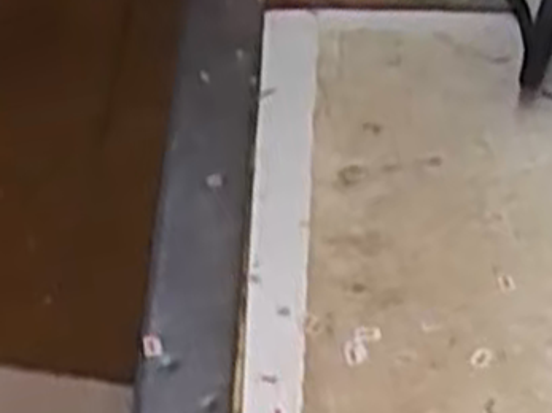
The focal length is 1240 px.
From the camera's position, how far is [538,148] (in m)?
0.661

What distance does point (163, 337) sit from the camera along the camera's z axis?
57.6 cm

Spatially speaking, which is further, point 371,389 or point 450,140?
point 450,140

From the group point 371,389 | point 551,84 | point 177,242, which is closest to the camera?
point 371,389

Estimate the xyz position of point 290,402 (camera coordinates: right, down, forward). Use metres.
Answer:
(0.006, 0.082, 0.523)

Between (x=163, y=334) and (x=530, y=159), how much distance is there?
0.219 m

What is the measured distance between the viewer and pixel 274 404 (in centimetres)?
52.4

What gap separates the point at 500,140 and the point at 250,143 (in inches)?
5.31

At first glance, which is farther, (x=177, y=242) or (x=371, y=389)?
(x=177, y=242)

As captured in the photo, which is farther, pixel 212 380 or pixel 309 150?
pixel 309 150

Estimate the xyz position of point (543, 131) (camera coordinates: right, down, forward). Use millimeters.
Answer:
(147, -42, 675)

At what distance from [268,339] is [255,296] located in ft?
0.089

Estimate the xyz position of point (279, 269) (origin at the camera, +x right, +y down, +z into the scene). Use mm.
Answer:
(2, 29, 580)

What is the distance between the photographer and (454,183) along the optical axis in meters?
0.634

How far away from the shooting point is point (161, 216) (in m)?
0.650

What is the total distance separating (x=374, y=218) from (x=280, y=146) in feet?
0.246

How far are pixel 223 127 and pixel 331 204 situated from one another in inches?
3.94

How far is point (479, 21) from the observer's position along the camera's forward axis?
2.478ft

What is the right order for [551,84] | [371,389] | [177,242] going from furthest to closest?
1. [551,84]
2. [177,242]
3. [371,389]

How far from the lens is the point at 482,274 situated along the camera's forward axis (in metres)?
0.579

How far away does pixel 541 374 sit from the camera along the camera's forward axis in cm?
53.2

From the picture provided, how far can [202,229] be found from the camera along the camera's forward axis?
640 mm

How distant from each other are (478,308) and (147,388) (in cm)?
15.2
